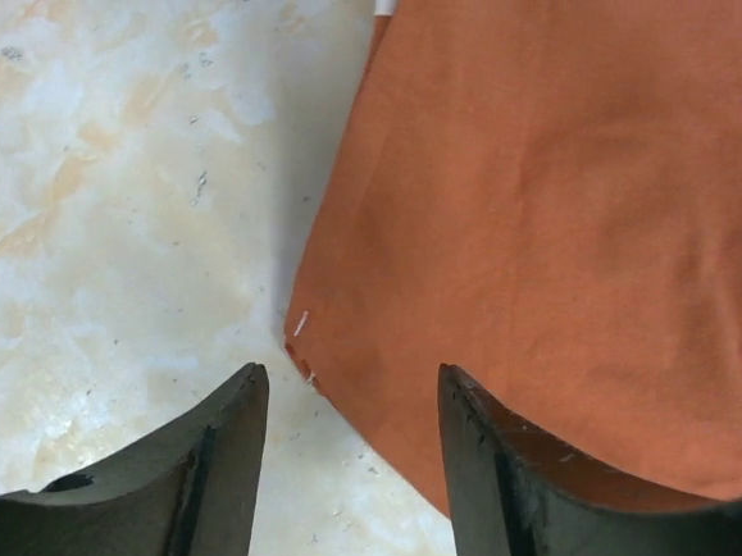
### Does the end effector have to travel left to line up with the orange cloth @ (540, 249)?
No

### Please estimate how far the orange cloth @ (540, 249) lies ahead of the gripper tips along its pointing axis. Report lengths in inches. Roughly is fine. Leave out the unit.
2

